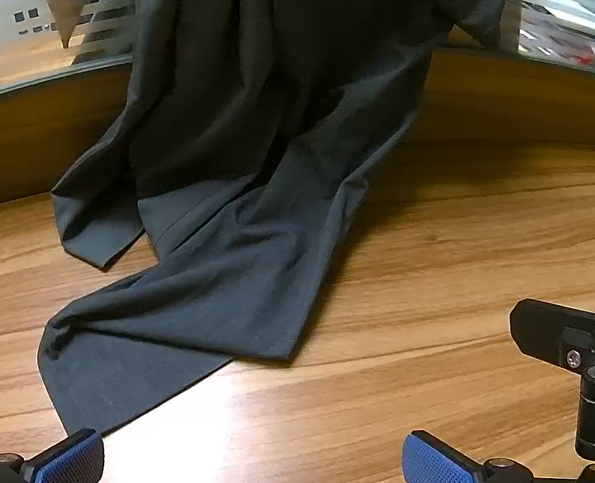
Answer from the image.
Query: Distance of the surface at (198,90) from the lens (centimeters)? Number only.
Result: 34.7
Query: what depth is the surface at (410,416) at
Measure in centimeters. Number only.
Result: 29.7
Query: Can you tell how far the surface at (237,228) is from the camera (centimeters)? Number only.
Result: 37.5
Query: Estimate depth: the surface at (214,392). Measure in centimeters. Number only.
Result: 29.9
